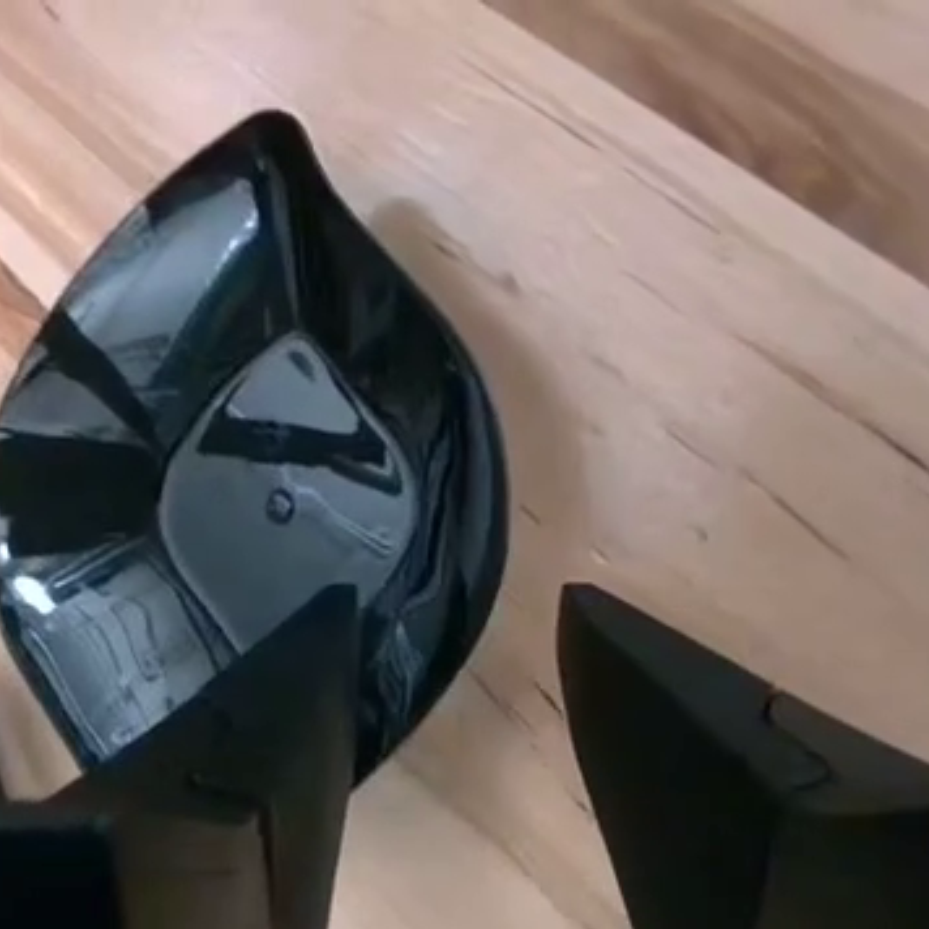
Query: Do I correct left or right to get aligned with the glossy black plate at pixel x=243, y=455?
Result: Left.
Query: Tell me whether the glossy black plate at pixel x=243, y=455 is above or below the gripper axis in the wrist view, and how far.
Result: 0.016 m up.
